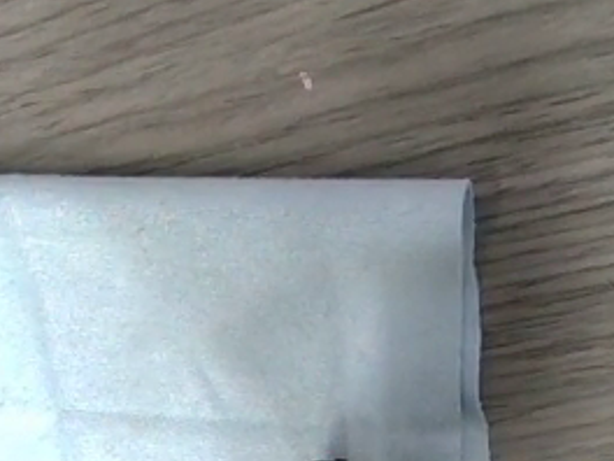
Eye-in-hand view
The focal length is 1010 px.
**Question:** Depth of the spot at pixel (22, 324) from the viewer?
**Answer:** The camera is 15.2cm from the spot at pixel (22, 324).

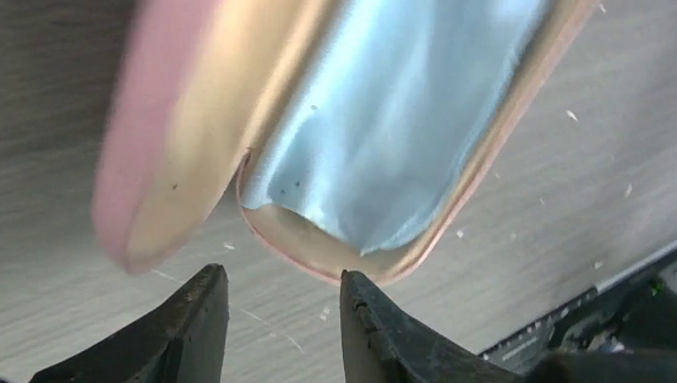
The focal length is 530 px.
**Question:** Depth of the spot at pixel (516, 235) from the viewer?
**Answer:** The camera is 29.8cm from the spot at pixel (516, 235).

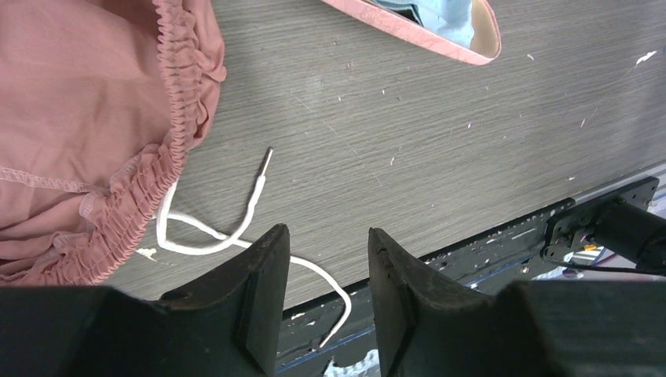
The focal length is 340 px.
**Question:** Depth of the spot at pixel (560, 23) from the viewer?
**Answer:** The camera is 28.3cm from the spot at pixel (560, 23).

